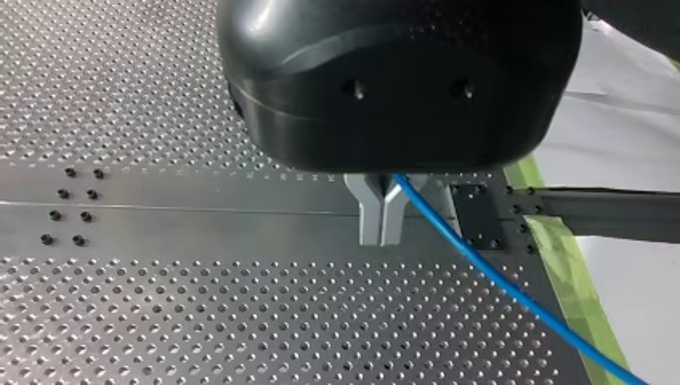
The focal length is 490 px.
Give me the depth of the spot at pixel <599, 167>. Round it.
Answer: 69 centimetres
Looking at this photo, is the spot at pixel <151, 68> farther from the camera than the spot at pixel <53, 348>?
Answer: yes
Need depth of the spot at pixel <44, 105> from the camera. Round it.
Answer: 61 centimetres
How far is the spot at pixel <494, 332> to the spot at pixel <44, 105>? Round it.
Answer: 60 centimetres
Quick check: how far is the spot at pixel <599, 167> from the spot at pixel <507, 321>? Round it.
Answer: 31 centimetres
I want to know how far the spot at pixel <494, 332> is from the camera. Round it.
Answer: 51 centimetres
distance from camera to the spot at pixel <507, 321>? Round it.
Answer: 52 centimetres
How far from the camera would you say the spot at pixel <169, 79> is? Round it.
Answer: 67 centimetres
